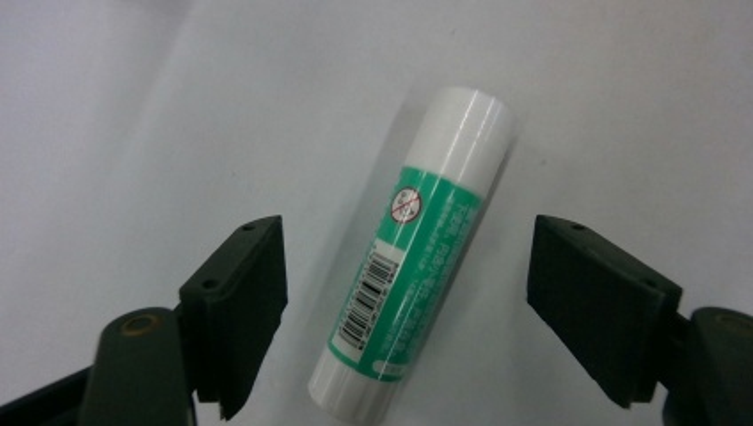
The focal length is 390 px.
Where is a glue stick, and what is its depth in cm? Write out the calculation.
Position in the image: (455, 155)
Edge pixels: (373, 239), (449, 272)
Size in pixels = sqrt((449 - 373)**2 + (272 - 239)**2) = 83 px
Physical size ~ 2.3 cm
Depth = focal length * physical size / size in pixels = 390 * 2.3 / 83 = 10.8 cm
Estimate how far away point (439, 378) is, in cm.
12.4
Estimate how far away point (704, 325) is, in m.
0.060
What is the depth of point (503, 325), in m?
0.123
